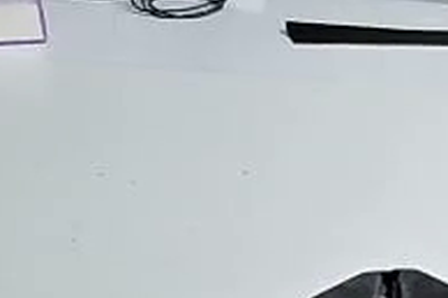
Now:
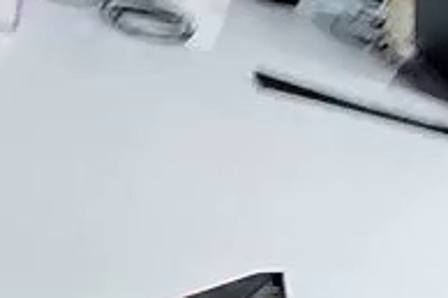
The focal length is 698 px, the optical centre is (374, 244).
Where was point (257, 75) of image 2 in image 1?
[290, 25]
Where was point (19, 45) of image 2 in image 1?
[54, 55]
